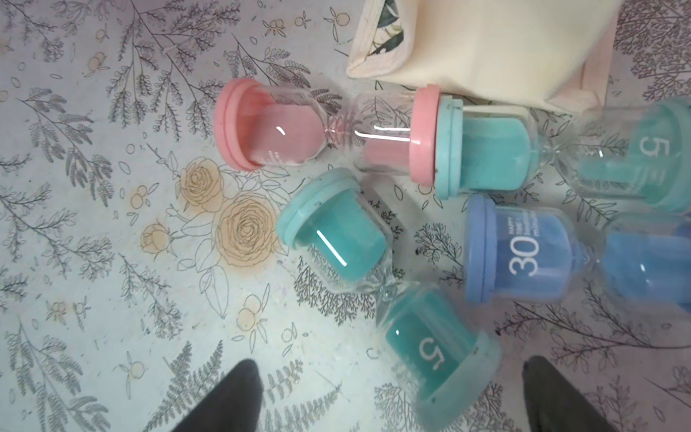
Which object lies further away from the lens, the point at <295, 25> or the point at <417, 117>?
point at <295, 25>
distance from camera to the point at <174, 10>? Report lengths in centimetres. Number only.
23.4
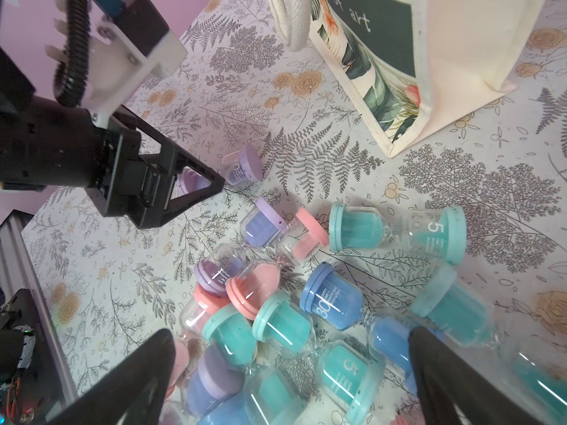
Which object lies further away from the lens, the point at <103, 112> or the point at <222, 255>?
point at <222, 255>
distance from camera to the point at <77, 193>? Report lengths in centimetres. Number only.
45.3
